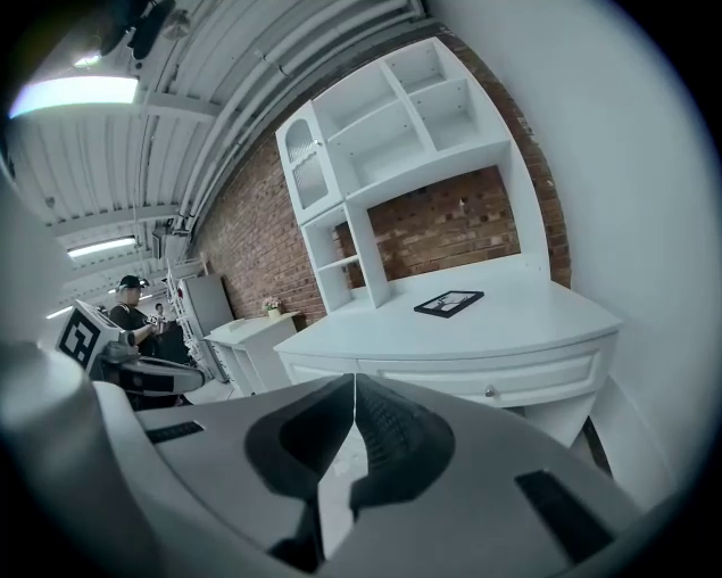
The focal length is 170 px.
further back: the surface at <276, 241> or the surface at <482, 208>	surface at <276, 241>
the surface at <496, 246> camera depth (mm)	731
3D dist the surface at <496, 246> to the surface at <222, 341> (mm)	1931
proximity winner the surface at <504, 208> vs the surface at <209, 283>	surface at <504, 208>
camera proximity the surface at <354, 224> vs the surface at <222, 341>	surface at <354, 224>
